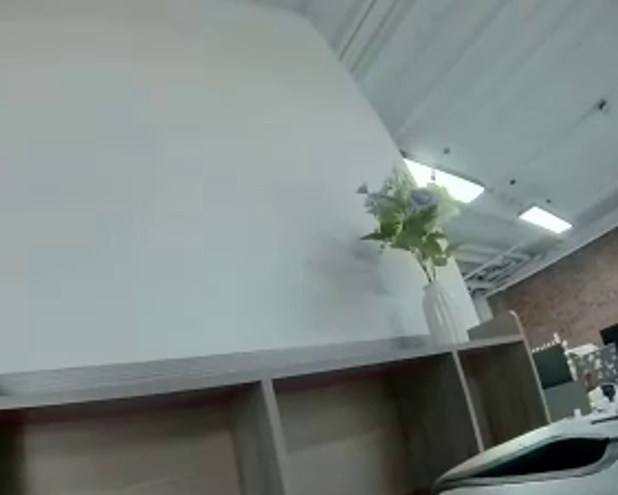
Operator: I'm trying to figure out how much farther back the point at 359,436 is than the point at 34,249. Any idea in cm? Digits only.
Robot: 8.1
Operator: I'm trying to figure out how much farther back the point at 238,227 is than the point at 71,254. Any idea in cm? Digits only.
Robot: 17.6
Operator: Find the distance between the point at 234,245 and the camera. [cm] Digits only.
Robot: 56.9
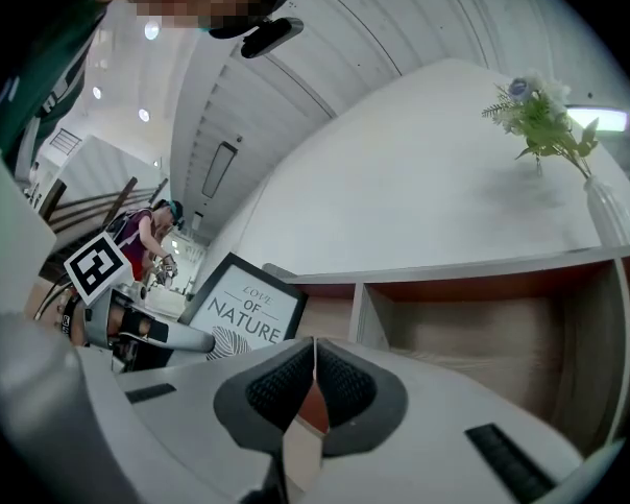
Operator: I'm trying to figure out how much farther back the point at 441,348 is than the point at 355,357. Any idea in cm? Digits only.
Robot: 12.1
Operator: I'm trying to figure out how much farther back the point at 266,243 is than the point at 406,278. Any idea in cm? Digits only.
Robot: 72.8
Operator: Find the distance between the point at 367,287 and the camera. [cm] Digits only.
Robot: 20.9
